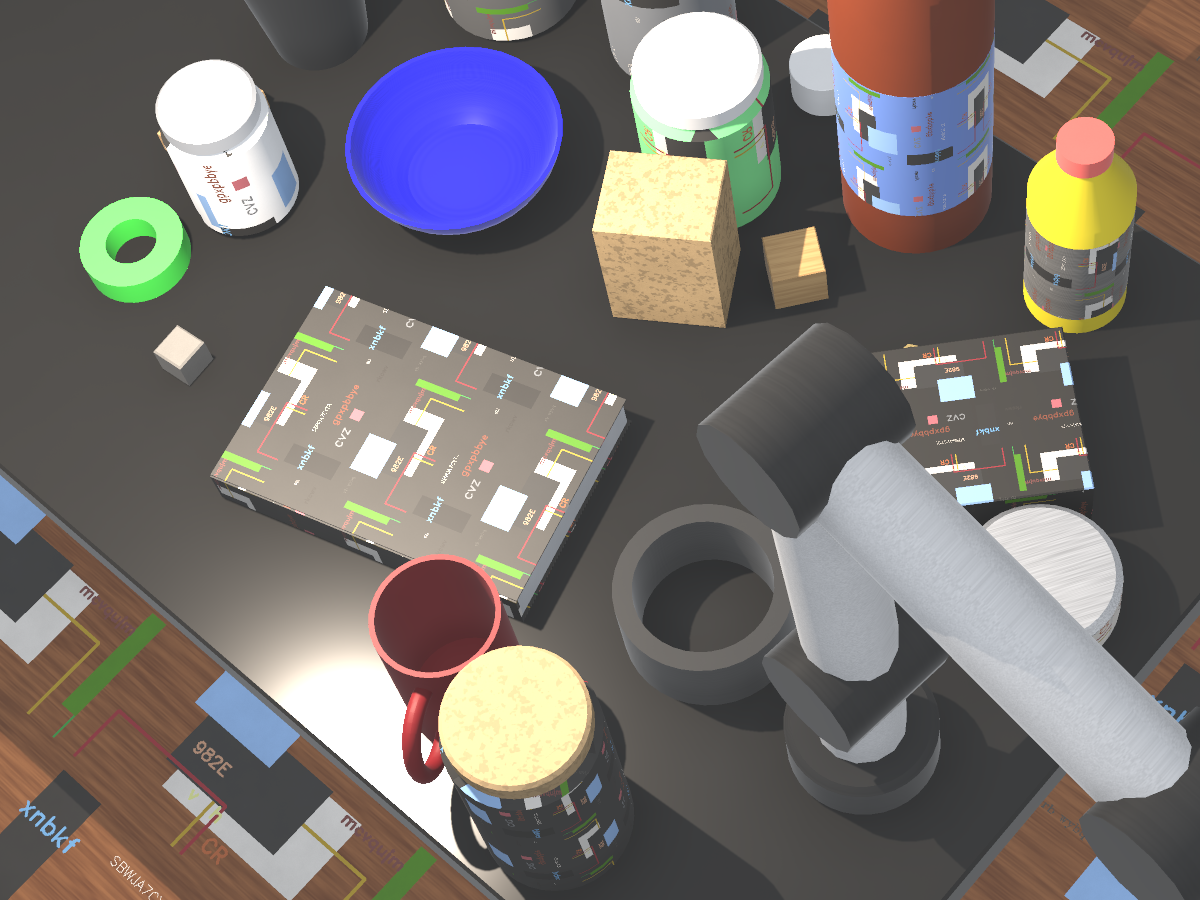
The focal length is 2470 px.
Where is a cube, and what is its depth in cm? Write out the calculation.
Location: (795, 267)
Edges: (787, 232), (802, 302)
Size in pixels = √((802 - 787)² + (302 - 232)²) = 72 px
Actual size ≈ 4.2 cm
Distance = focal length × actual size / size in pixels = 2470 × 4.2 / 72 = 144.1 cm
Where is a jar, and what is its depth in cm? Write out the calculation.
Location: (536, 767)
Edges: (465, 803), (609, 731)
Size in pixels = √((609 - 465)² + (803 - 731)²) = 161 px
Actual size ≈ 7.7 cm
Distance = focal length × actual size / size in pixels = 2470 × 7.7 / 161 = 118.1 cm
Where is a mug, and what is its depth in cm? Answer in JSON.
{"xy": [433, 636], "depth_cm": 134.5}
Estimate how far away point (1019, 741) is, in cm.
129.5
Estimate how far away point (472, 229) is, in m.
1.449
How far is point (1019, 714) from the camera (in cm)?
101.1
